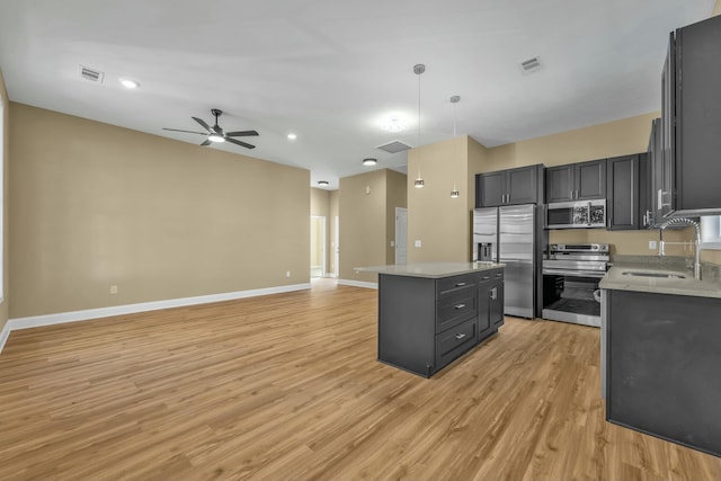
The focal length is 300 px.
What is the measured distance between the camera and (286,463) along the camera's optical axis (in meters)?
1.58

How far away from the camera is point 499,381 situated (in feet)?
8.38

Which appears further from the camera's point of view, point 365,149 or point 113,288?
point 365,149

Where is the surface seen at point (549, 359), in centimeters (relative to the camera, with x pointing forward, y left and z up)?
(302, -191, -121)

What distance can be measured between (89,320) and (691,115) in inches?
271

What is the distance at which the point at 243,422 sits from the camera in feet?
6.41

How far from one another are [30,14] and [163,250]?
3.65 metres

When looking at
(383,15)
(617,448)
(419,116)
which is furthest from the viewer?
(419,116)

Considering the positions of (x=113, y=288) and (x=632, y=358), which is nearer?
(x=632, y=358)

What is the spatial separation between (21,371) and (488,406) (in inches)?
160

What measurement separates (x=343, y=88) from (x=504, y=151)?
359 centimetres

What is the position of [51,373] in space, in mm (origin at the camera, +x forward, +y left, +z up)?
(2697, 2787, -1198)

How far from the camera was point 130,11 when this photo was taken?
2.45m

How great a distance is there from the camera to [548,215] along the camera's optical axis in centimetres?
473

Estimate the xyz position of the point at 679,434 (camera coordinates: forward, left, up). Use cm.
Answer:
(173, -184, -112)

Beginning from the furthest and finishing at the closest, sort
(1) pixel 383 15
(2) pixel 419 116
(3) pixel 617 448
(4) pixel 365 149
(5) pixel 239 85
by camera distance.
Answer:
(4) pixel 365 149 → (2) pixel 419 116 → (5) pixel 239 85 → (1) pixel 383 15 → (3) pixel 617 448

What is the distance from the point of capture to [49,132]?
432 cm

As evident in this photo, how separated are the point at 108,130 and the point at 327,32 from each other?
4317 mm

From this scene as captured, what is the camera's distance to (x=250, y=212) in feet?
21.7

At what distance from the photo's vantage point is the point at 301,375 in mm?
2654

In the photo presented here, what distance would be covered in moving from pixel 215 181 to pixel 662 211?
6508mm

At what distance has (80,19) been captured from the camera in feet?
8.34

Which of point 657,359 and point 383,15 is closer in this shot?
point 657,359
